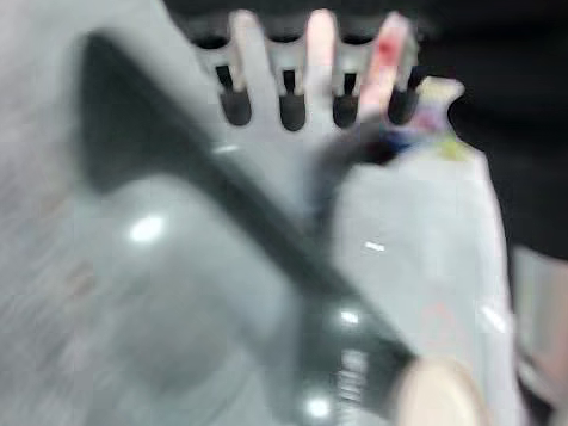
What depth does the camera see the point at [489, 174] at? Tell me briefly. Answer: Roughly 2.4 in.
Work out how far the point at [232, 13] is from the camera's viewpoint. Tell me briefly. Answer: 2.9 in.
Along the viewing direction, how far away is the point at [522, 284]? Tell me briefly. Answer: Roughly 2.6 in from the viewpoint.
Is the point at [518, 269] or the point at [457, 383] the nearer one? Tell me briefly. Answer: The point at [518, 269] is in front.
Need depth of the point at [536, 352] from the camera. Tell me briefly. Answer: 2.8 in or so.
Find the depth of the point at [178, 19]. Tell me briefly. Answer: About 3.1 in.
